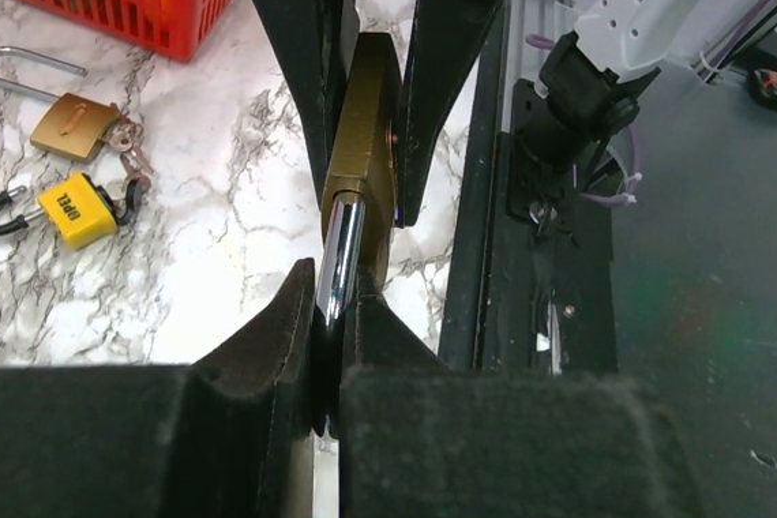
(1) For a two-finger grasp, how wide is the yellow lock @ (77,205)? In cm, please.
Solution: 3.9 cm
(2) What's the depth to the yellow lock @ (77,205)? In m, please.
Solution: 0.375 m
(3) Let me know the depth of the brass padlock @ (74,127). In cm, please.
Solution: 42.1 cm
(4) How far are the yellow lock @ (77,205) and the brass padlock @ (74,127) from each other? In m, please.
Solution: 0.082 m
